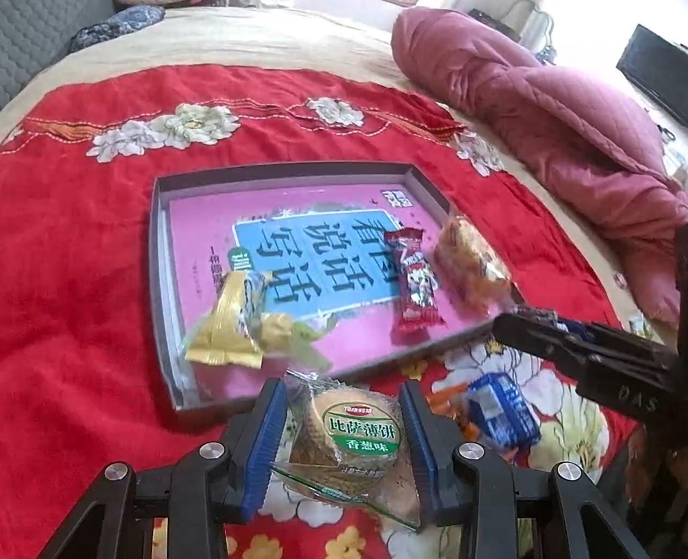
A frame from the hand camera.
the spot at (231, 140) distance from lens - 0.372 m
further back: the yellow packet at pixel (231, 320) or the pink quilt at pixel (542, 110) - the pink quilt
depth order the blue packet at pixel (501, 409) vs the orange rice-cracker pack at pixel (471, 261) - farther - the orange rice-cracker pack
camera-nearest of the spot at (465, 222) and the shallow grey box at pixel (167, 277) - the shallow grey box at pixel (167, 277)
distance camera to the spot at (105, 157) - 0.304 m
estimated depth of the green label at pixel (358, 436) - 0.097 m
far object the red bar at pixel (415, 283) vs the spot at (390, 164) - the spot at (390, 164)
